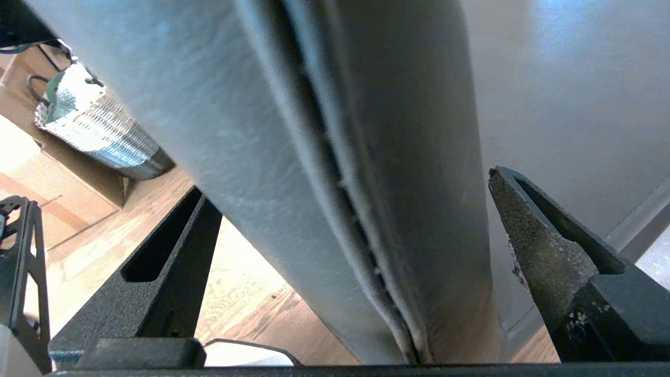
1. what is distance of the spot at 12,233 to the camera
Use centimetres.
40.9 centimetres.
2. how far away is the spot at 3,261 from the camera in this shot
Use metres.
0.374 metres.
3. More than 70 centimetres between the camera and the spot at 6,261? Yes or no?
No.
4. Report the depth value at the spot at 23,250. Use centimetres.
39.1 centimetres.
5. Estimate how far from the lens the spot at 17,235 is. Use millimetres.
404 millimetres.
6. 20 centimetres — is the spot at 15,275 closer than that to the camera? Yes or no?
No.
